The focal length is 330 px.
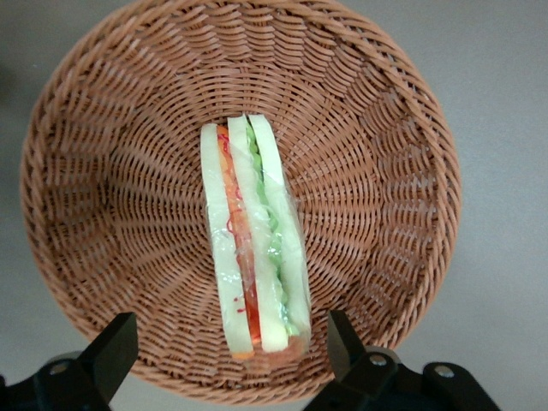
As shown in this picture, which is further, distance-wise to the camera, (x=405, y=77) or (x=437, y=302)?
(x=437, y=302)

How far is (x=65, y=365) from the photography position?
105mm

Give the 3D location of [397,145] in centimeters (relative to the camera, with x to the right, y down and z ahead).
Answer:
(8.3, -4.4, 22.7)

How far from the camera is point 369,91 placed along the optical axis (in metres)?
0.217

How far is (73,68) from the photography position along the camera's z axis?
0.653ft

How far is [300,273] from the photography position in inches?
6.94

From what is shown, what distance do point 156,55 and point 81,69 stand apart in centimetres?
4.6

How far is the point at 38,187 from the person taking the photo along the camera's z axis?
219 mm

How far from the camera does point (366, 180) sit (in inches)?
10.00

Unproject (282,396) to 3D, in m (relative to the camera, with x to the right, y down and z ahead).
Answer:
(0.004, 0.144, 0.254)

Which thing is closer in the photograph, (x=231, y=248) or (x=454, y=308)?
(x=231, y=248)

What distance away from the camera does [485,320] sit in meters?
0.297

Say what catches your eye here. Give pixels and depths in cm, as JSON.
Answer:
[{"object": "pale-bread sandwich", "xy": [253, 248], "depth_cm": 17.4}]

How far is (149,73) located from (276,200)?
13.1 centimetres

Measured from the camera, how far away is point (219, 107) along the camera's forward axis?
24.1 cm

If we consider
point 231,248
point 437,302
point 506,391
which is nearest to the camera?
point 231,248

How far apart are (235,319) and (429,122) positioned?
162 millimetres

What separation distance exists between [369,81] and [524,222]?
0.186 meters
